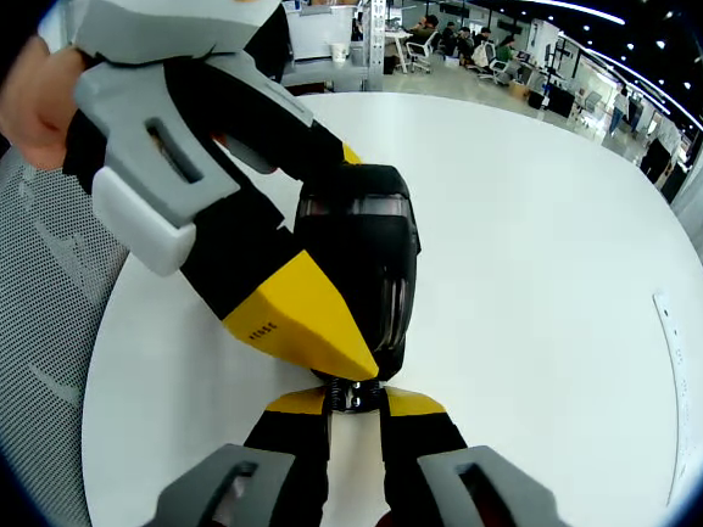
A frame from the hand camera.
Q1. distance from camera to the case at 356,253?
A1. about 8.2cm

Q2. Which object lies further away from the lens, the surface at 511,224 or the surface at 383,185?
A2. the surface at 511,224

Q3. The surface at 526,418 is how far from the camera?
A3. about 10.6cm

Q4. The surface at 480,89 — depth?
A4. about 301.4cm

Q5. The surface at 442,251 or the surface at 279,326: which one is nearer the camera?
A5. the surface at 279,326

Q6. How far is the case at 356,253 to the surface at 480,89?
A6. about 450.4cm

